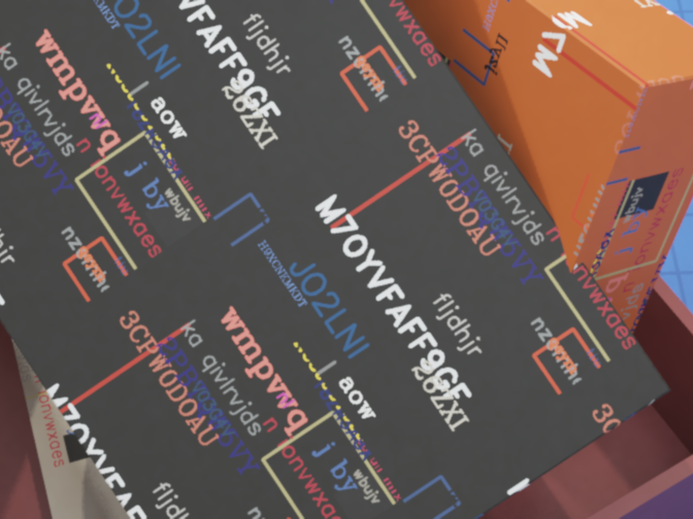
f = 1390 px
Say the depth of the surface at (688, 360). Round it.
The depth is 60 cm.
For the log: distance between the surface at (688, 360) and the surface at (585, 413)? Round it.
It's about 11 cm.
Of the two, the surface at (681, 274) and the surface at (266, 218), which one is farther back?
The surface at (681, 274) is further away.
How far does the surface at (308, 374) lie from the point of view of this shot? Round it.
Somewhere near 52 cm.
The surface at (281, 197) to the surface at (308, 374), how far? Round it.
Just about 7 cm.
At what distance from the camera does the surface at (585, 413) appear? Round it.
Approximately 51 cm.
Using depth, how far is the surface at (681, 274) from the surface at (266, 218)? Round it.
Just about 26 cm.
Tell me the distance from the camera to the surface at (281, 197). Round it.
It's 52 cm away.
